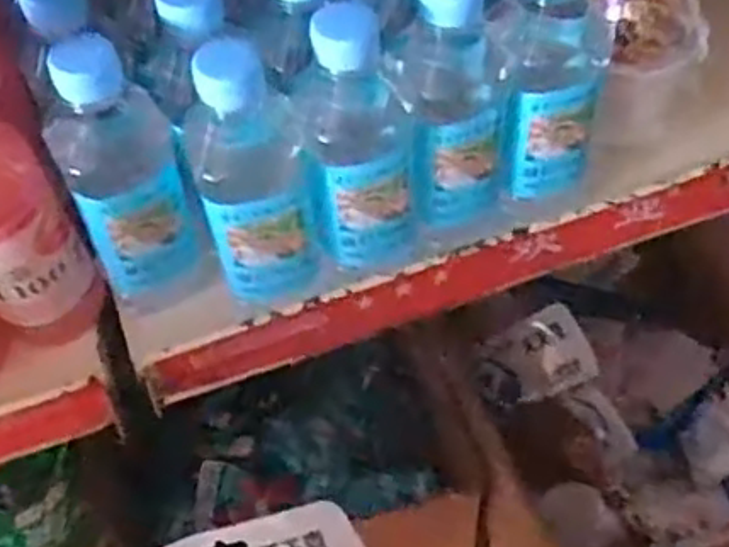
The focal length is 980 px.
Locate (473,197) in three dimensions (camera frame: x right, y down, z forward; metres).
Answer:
(0.062, -0.043, 0.564)

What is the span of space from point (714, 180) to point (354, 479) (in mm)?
382

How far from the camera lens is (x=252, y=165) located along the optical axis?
0.480m

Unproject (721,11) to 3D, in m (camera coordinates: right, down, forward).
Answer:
(0.251, -0.185, 0.705)

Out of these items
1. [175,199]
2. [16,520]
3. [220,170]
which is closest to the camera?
[220,170]

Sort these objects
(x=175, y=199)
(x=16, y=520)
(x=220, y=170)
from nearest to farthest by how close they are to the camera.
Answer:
1. (x=220, y=170)
2. (x=175, y=199)
3. (x=16, y=520)

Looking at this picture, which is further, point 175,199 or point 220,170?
point 175,199

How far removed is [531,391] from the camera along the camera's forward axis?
78.9 centimetres

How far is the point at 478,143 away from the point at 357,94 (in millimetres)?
81

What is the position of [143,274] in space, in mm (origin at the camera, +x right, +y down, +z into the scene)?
(-124, 0, 545)

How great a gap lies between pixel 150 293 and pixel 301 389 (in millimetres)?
286

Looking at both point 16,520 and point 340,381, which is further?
point 340,381

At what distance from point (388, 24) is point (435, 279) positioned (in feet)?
0.483

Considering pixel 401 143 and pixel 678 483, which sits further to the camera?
pixel 678 483

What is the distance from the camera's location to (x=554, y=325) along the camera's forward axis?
78.2 cm

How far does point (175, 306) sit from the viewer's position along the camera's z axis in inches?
22.46

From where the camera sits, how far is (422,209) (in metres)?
0.545

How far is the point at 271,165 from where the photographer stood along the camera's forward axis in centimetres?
48.4

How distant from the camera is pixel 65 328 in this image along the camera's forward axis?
0.563 metres

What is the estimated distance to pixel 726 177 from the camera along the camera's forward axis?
0.600 metres

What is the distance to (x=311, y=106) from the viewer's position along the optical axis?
48.0 cm

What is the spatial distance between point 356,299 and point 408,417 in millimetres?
268

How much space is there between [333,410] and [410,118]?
1.222 ft
